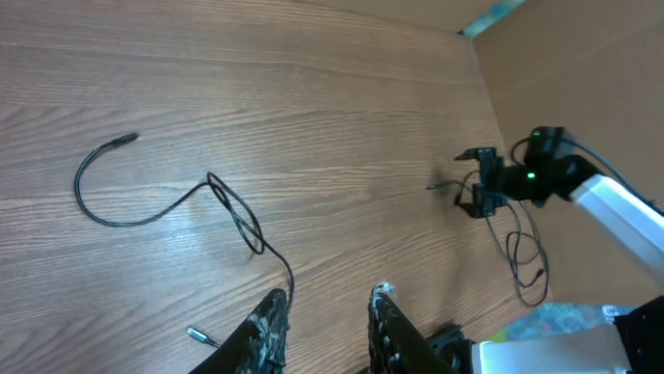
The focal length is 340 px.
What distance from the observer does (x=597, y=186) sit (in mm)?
470

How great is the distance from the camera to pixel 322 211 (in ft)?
2.056

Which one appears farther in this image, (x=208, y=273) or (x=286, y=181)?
(x=286, y=181)

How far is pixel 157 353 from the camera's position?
44.6cm

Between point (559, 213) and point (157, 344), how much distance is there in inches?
38.49

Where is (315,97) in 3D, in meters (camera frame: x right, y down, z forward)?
(-0.035, -0.183, 0.686)

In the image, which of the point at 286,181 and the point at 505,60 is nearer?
the point at 286,181

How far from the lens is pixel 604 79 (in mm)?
792

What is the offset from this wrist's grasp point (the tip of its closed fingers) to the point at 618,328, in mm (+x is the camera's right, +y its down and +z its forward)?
(315, 121, 271)

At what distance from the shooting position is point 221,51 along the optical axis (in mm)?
605

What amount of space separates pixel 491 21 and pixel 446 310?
838 millimetres

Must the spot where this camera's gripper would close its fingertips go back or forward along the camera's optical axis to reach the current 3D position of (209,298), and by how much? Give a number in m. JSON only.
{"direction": "forward", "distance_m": 0.399}

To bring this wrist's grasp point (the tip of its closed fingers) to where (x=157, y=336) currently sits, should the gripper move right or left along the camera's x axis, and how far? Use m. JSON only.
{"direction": "left", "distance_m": 0.236}

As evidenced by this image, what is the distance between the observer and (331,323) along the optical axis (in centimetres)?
58.1

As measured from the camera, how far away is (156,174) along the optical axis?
500 mm

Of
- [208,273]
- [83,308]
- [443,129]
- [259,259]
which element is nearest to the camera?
[83,308]

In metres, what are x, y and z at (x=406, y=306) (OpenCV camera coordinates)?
(0.145, 0.237, 0.670)

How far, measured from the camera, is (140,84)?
1.707 feet

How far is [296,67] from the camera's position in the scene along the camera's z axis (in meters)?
0.681

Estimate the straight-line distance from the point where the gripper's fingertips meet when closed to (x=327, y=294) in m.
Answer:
0.520

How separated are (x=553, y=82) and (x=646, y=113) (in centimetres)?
21.6

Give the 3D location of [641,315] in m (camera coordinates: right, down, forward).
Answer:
(0.325, 0.135, 0.352)

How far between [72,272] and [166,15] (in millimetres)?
431

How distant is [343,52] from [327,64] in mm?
64

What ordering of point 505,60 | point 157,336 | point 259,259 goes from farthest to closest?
point 505,60 → point 259,259 → point 157,336

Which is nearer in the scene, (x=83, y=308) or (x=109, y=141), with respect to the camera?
(x=83, y=308)

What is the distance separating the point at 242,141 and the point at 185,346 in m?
0.325
